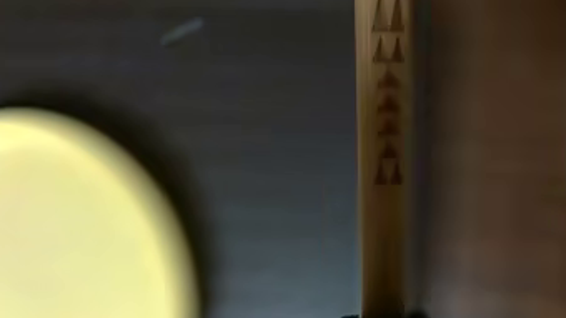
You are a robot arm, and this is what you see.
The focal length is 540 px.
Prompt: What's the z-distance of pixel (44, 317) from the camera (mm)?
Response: 308 mm

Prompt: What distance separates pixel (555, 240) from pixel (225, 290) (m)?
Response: 0.161 m

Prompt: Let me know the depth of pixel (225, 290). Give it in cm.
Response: 27.7 cm

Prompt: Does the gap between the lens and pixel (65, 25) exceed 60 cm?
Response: no

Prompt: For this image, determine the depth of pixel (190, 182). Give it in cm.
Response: 27.9 cm

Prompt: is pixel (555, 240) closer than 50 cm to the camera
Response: yes

